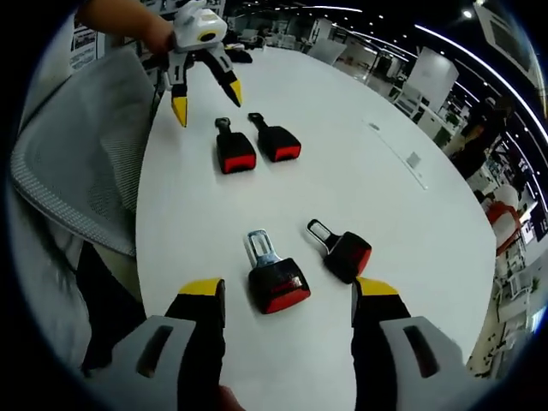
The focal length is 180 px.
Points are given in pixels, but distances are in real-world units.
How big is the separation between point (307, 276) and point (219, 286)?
12.6cm

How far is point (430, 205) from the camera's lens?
35.5 centimetres

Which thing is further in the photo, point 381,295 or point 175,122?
point 175,122

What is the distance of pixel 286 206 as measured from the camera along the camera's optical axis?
0.245 m

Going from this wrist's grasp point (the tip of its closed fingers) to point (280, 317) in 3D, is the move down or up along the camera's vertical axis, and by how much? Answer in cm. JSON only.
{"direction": "down", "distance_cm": 5.2}

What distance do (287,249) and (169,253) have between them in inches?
5.36

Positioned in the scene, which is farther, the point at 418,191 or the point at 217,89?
the point at 217,89

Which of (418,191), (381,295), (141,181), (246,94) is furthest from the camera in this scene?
(246,94)

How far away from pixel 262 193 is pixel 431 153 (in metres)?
0.887

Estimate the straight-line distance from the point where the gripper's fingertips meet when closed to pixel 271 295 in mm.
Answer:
30

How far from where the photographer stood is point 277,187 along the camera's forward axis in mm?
263

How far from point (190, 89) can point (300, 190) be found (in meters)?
0.464

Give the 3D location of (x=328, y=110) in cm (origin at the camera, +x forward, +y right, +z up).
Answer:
(47.7, 14.7, 28.4)

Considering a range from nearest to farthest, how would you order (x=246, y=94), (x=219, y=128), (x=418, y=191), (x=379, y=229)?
(x=379, y=229) → (x=219, y=128) → (x=418, y=191) → (x=246, y=94)

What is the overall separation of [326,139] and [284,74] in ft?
1.569

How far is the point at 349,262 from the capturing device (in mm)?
185

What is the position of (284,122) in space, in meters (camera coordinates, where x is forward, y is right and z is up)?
(0.381, 0.013, 0.185)

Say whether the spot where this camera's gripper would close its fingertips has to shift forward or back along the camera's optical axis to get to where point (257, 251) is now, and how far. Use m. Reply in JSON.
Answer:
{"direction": "forward", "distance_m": 0.069}

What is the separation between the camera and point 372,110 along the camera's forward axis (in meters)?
0.625

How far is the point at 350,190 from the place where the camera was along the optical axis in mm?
298

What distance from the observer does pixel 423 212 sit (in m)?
0.327

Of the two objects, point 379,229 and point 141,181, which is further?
point 379,229

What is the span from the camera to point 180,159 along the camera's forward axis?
0.830 feet

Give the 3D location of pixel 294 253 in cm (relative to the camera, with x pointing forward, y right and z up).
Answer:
(20.7, 1.8, -5.6)

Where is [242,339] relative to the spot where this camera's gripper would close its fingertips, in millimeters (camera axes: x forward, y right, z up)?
(12, -39, -67)

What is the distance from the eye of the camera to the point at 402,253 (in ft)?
0.794

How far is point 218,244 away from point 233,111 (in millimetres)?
314
